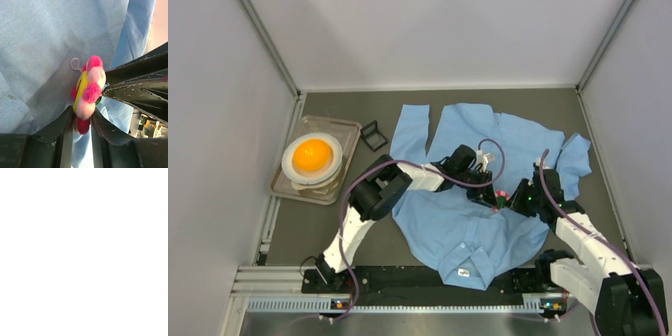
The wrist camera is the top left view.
Query: Is the gap between the fingertips and the brooch at <88, 93> smaller than 70mm?
Result: yes
